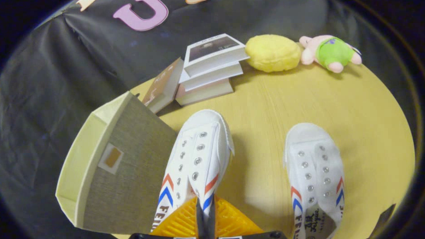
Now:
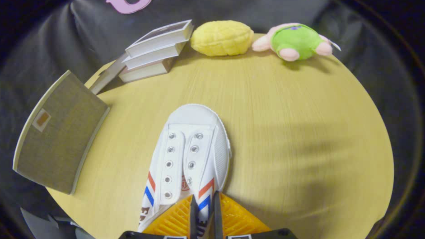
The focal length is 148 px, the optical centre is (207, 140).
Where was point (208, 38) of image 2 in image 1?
[269, 55]
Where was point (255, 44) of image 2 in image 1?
[304, 57]
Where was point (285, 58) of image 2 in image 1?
[334, 70]
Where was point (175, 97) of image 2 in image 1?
[262, 116]
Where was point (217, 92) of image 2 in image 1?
[299, 108]
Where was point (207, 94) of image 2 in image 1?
[293, 111]
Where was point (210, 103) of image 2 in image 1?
[300, 119]
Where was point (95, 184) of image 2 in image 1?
hidden
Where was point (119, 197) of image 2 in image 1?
hidden
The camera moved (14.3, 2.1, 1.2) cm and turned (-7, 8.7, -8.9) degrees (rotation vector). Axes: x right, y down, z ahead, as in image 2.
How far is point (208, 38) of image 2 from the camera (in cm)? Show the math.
In image 1: (269, 55)
Lens distortion: too large to triangulate
Depth: about 26.5 cm
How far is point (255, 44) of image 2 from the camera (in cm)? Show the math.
In image 1: (304, 57)
Lens distortion: too large to triangulate
Depth: about 28.2 cm
